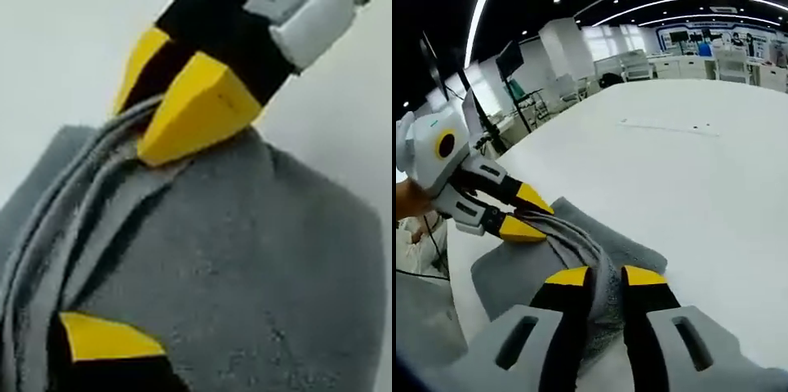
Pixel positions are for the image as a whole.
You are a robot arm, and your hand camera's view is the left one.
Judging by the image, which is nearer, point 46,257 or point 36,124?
point 46,257

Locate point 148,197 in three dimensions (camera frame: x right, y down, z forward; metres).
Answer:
(-0.019, 0.001, 0.165)

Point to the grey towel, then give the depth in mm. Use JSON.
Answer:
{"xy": [246, 279], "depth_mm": 153}

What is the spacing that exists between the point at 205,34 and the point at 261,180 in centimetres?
6.4

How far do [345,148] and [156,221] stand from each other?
0.614ft

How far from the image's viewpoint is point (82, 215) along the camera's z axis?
0.14 metres

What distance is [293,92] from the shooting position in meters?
0.32

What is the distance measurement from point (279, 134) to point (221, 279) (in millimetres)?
157

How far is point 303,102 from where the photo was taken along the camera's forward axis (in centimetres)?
31.3

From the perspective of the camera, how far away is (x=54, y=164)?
0.622 feet

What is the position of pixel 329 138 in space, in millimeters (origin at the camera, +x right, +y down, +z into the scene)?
(99, -36, 295)

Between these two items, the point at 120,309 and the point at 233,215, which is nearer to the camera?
the point at 120,309

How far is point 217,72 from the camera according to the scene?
14.5 centimetres

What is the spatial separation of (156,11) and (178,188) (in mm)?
241

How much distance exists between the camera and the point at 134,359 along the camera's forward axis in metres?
0.09

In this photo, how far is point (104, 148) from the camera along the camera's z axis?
0.524ft

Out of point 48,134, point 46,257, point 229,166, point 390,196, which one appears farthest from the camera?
point 390,196

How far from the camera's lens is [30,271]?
0.13 meters
